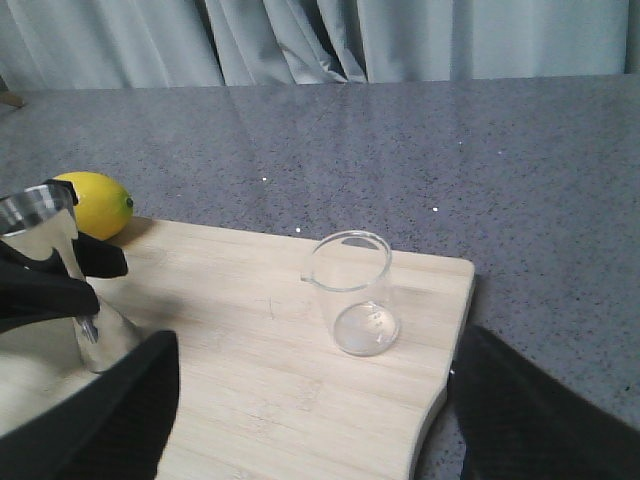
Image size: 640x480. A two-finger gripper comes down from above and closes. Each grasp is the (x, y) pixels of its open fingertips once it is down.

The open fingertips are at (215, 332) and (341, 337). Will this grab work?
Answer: No

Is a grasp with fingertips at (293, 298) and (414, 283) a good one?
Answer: Yes

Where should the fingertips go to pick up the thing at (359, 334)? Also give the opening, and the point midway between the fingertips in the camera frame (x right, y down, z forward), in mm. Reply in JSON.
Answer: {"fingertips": [[292, 305], [413, 278]], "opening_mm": 73, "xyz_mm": [17, 37, 289]}

